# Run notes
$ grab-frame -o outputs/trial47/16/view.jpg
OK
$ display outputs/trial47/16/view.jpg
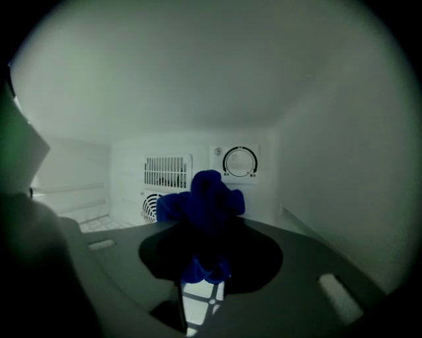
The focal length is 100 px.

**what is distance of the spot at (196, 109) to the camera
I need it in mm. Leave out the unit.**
91

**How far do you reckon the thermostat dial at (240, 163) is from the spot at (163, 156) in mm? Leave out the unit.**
119

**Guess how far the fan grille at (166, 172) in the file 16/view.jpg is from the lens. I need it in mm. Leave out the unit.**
149

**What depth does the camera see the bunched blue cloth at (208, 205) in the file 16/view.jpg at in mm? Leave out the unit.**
84

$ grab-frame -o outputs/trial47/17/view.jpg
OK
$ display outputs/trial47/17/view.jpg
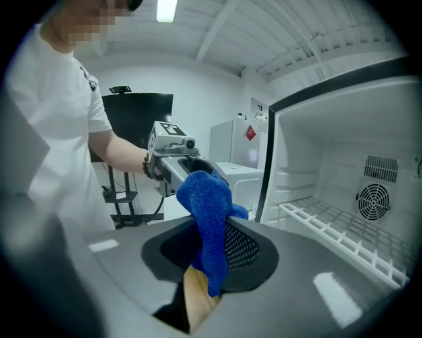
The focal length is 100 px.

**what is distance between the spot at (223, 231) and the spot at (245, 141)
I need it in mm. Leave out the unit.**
1187

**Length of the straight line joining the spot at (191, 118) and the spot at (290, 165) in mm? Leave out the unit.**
1440

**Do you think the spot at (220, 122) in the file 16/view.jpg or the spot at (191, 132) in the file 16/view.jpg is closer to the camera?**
spot at (220, 122) in the file 16/view.jpg

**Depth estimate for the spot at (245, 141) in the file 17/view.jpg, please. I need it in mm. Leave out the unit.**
1142

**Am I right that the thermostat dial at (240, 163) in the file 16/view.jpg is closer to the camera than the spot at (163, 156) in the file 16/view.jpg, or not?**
yes

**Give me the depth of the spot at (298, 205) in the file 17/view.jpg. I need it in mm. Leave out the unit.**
199

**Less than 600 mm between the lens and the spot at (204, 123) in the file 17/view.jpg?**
no

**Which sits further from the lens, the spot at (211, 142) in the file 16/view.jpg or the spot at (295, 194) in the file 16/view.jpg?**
spot at (211, 142) in the file 16/view.jpg

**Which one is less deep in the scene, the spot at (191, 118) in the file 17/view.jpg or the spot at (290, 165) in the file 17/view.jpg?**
spot at (290, 165) in the file 17/view.jpg

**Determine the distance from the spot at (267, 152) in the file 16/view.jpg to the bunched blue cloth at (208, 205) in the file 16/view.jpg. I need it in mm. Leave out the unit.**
98

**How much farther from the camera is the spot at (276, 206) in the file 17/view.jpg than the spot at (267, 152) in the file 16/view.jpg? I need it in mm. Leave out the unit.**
81

